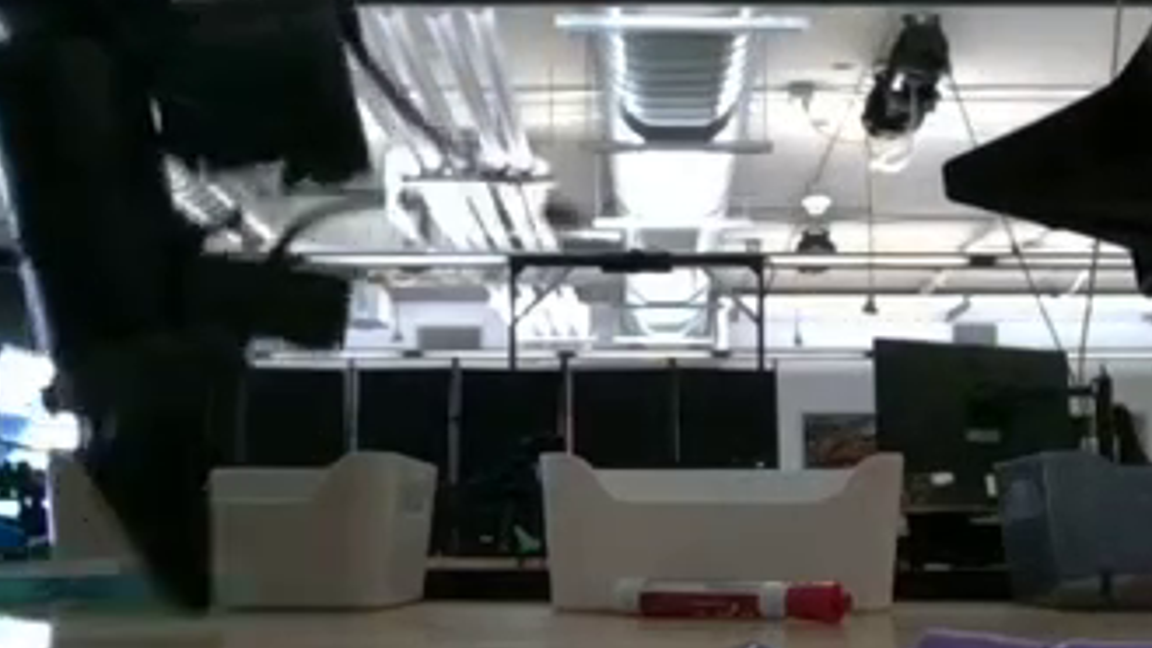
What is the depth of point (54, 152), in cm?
39.3
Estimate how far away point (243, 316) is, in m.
0.422
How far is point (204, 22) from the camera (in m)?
0.412
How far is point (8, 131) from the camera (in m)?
0.394
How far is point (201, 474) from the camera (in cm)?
41.4
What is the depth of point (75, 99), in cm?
39.5
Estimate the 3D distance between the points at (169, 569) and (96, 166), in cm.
14.5
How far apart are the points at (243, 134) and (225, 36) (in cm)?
3.4
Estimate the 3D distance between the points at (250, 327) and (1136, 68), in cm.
31.5
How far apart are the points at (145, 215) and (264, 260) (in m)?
0.043
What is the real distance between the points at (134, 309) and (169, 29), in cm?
10.1
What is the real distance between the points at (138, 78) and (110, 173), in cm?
4.1
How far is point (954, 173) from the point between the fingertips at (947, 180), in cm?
0.6
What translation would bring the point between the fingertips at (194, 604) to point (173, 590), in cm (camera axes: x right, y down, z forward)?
-0.2, -0.7, -1.5
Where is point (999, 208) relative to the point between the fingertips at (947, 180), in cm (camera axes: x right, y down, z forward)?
1.7, 1.0, -0.3
